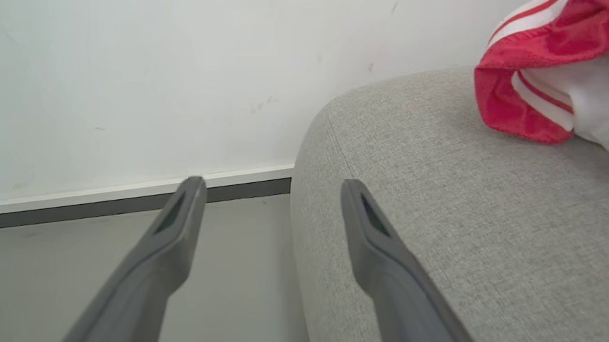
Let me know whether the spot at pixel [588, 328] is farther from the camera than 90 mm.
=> Yep
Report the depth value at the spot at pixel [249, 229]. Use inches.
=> 25.6
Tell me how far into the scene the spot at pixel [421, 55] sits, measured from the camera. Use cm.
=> 58.6
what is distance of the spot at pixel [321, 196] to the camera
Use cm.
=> 28.6
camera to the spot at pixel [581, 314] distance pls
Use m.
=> 0.147
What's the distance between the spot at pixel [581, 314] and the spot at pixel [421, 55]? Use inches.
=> 20.2
